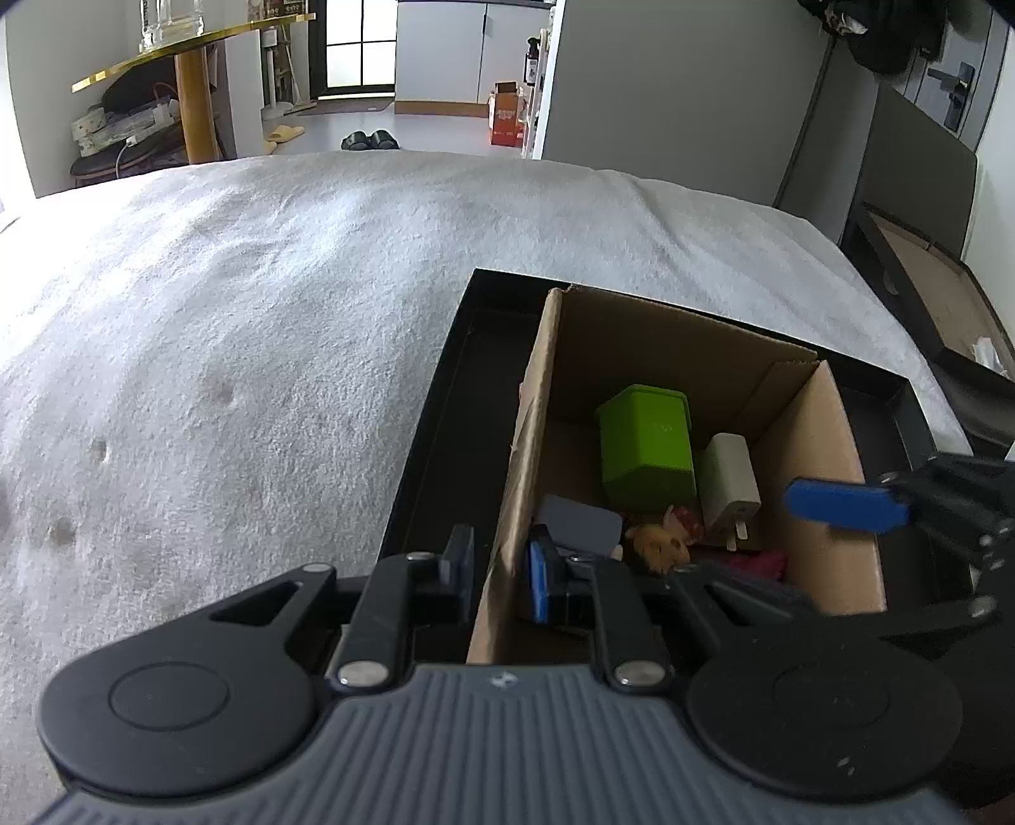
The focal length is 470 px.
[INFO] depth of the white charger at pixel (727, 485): 0.211 m
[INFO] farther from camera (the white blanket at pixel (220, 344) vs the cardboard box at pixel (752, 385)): the white blanket
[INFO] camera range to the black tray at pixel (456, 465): 0.248 m
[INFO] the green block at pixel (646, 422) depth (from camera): 0.215 m
